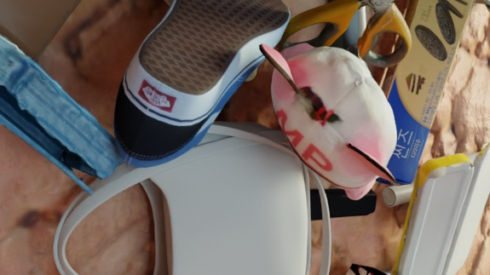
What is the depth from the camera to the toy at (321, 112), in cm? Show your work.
Opposite edges: (295, 44), (369, 191)
Real size across the view ~ 13.6 cm
Apparent size = sqrt((369 - 295)**2 + (191 - 44)**2) = 165 px
Focal length ~ 780 px
Depth = focal length * real size / apparent size = 780 * 13.6 / 165 = 64.3 cm
